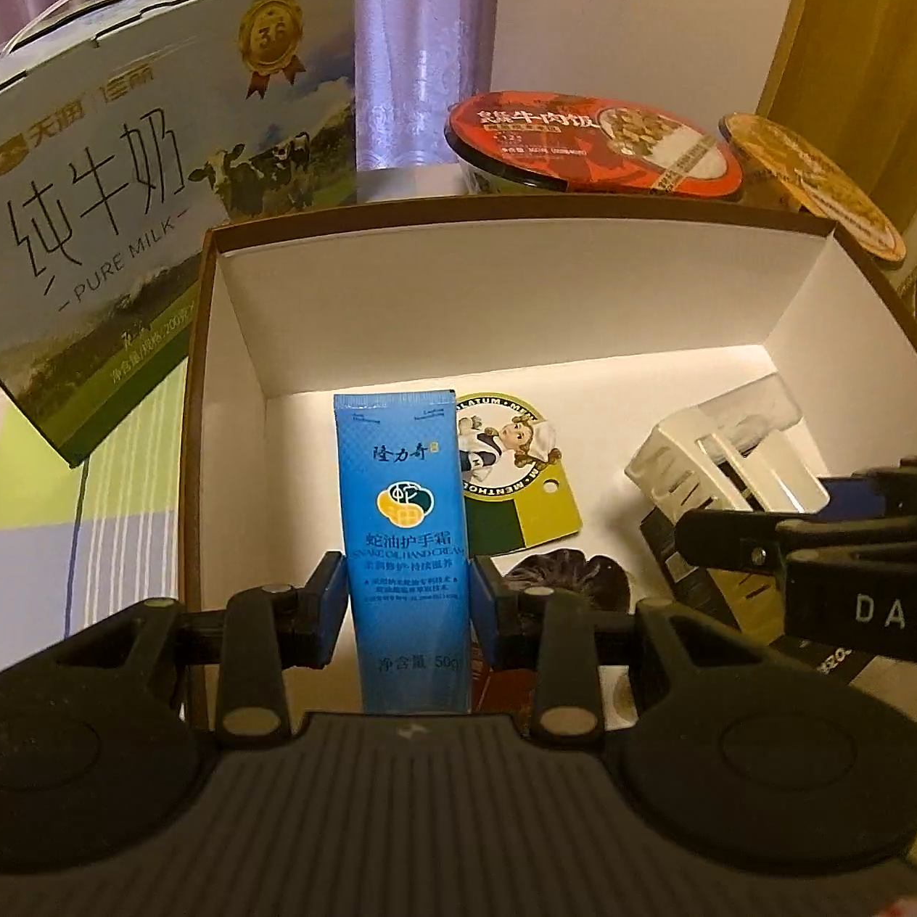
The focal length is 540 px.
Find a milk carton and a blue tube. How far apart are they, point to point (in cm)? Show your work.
Milk carton: at (80, 192), depth ≈ 18.4 cm
Blue tube: at (403, 548), depth ≈ 14.2 cm
Offset across the image ≈ 19.4 cm
Depth offset = 18.4 - 14.2 = 4.2 cm
Total distance = sqrt(offset across the image^2 + depth offset^2) = sqrt(19.4^2 + 4.2^2) = 19.8 cm
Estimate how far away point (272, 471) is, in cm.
26.8
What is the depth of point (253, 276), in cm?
21.8
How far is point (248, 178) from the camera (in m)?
0.268
